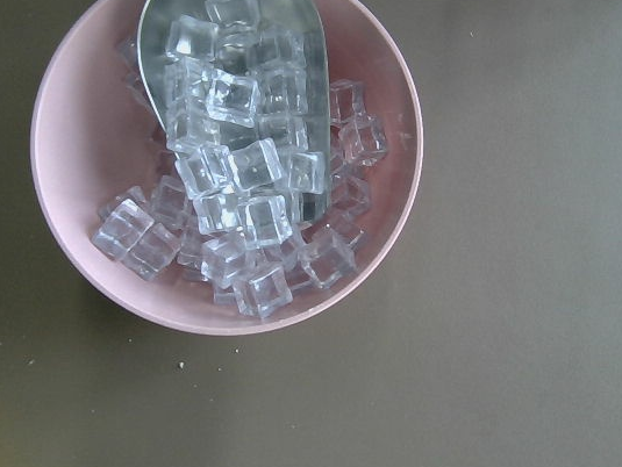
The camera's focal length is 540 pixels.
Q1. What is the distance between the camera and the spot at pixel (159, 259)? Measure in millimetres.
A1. Approx. 309 millimetres

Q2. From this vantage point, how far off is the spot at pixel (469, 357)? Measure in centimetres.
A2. Approx. 36.4 centimetres

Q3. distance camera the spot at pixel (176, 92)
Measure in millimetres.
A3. Approx. 287 millimetres

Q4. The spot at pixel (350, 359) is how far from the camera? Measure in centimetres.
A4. Approx. 36.2 centimetres

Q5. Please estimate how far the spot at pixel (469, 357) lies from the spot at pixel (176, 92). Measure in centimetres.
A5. Approx. 25.2 centimetres

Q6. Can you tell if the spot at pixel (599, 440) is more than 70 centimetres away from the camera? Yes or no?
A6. No

